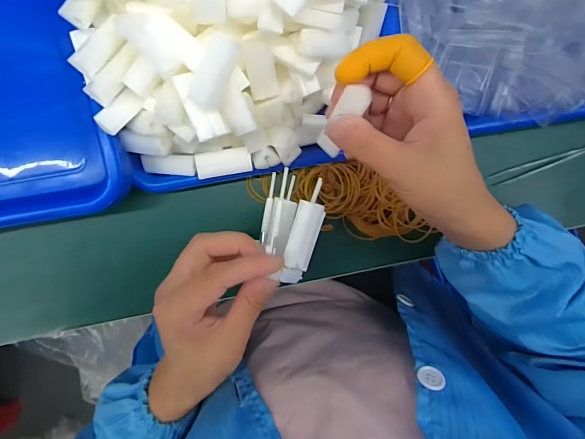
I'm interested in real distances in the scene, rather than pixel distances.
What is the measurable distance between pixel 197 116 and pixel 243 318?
13.9cm

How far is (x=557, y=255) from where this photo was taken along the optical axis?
0.875 ft

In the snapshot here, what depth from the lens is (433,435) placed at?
0.25 m

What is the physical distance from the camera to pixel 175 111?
0.871ft

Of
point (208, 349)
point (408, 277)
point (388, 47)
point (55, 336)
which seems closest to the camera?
point (388, 47)

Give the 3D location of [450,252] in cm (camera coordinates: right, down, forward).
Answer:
(12.4, 2.6, 30.2)

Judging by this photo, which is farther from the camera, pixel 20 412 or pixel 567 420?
pixel 20 412

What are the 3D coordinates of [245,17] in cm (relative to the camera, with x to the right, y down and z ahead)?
(-3.1, -13.0, 24.7)

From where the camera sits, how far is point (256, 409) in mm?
283

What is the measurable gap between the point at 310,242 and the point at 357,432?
0.445 ft

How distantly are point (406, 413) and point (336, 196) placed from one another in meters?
0.18

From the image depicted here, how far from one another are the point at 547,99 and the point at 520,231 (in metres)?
0.14

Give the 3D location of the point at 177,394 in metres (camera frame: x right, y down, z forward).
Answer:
(-0.082, 0.124, 0.275)

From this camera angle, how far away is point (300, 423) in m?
0.28

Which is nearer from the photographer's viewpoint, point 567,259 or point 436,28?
point 567,259

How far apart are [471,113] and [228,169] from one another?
0.714 ft

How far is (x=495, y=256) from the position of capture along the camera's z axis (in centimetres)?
26.8

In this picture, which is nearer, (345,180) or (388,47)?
(388,47)

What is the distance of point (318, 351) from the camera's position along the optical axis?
0.34 meters

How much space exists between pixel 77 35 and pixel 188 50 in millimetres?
84

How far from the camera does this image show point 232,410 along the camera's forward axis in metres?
0.28

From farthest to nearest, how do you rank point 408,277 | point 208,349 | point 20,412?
point 20,412 → point 408,277 → point 208,349

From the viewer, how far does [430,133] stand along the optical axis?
22.8 centimetres
